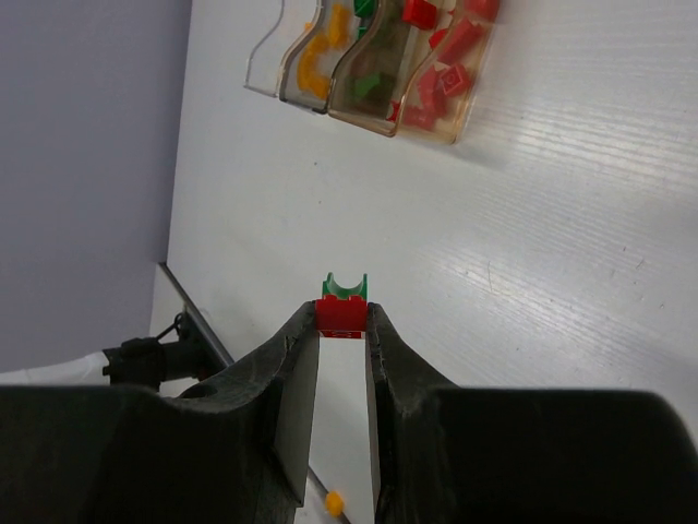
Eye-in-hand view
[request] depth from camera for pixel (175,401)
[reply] 33 millimeters
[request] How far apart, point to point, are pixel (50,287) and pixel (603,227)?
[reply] 933 millimeters
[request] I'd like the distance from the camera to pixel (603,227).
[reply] 235 millimeters
